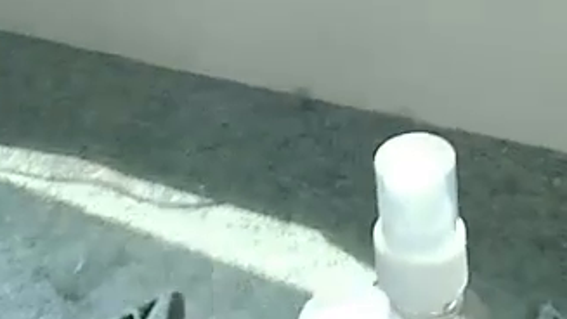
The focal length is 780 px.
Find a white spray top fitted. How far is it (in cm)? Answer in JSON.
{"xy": [420, 257], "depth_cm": 18.1}
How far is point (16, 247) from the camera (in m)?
0.373
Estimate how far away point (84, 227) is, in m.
0.379
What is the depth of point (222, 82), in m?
0.468
